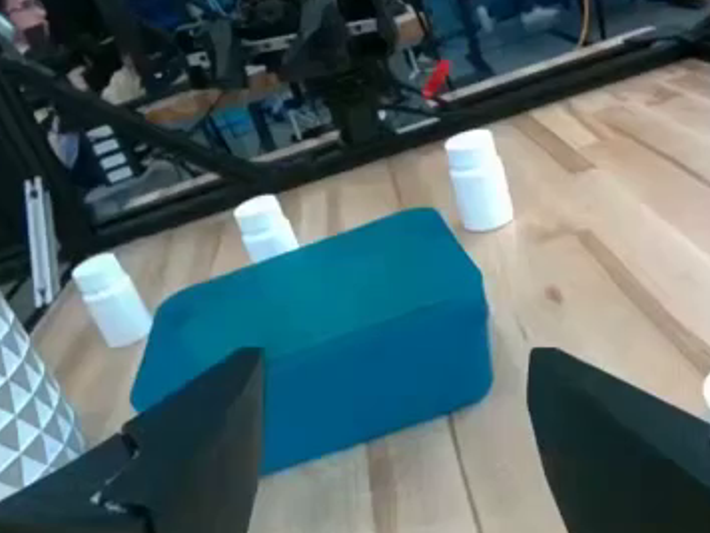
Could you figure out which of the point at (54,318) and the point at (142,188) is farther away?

The point at (142,188).

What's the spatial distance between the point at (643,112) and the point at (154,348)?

Approximately 0.500 metres.

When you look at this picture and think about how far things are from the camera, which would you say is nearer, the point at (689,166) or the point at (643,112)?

The point at (689,166).

